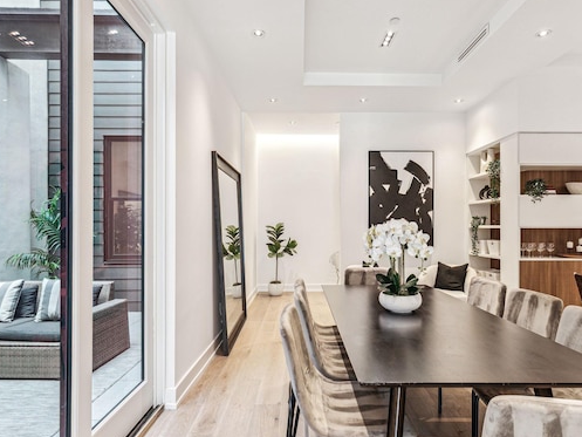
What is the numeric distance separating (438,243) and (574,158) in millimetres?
1967

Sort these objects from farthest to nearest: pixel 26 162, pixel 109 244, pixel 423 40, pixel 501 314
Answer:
1. pixel 423 40
2. pixel 501 314
3. pixel 109 244
4. pixel 26 162

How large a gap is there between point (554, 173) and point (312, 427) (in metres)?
4.81

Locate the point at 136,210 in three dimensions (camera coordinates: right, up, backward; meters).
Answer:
(-0.93, 0.05, -2.50)

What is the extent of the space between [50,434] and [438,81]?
4.83 metres

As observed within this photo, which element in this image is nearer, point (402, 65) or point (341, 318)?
point (341, 318)

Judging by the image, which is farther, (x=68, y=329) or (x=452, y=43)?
(x=452, y=43)

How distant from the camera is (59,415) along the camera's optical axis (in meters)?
1.62

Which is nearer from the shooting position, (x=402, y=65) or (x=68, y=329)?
(x=68, y=329)

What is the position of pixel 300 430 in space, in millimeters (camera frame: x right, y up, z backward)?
(56, -1239, -2380)

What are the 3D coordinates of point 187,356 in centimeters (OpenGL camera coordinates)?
(-75, -101, -301)

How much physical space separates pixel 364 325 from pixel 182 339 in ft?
4.64

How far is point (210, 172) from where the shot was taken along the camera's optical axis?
3.82m

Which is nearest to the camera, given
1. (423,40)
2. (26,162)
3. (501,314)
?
(26,162)

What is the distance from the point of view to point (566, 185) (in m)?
4.71

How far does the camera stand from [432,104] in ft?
18.0

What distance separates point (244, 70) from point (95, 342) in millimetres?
3161

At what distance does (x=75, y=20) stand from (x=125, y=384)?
1872 mm

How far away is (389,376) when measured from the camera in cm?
136

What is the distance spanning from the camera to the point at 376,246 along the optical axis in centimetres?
235

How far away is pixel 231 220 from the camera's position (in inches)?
184

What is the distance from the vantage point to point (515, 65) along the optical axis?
403 cm

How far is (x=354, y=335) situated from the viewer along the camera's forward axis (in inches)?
73.9
